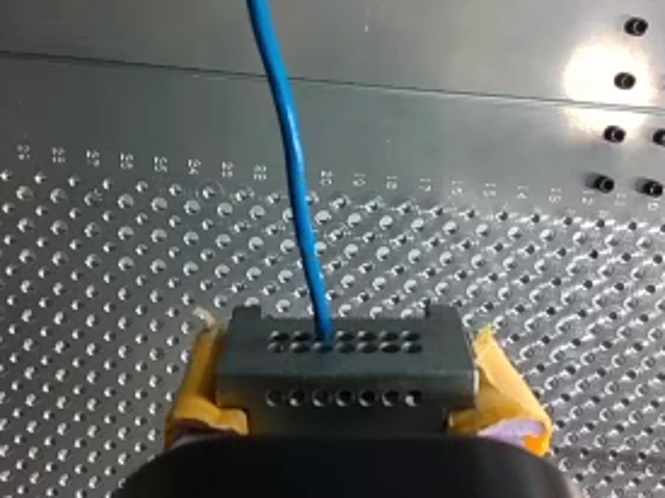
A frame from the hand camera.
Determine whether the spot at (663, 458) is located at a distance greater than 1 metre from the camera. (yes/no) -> no
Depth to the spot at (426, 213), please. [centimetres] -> Around 44.7 centimetres.
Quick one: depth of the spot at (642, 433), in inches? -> Estimated at 19.5 inches.
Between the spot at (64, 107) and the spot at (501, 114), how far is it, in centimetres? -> Around 25.6 centimetres, point to point.
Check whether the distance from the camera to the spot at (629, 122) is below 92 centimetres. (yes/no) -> yes
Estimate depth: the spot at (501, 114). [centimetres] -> I'd say 42.9 centimetres.
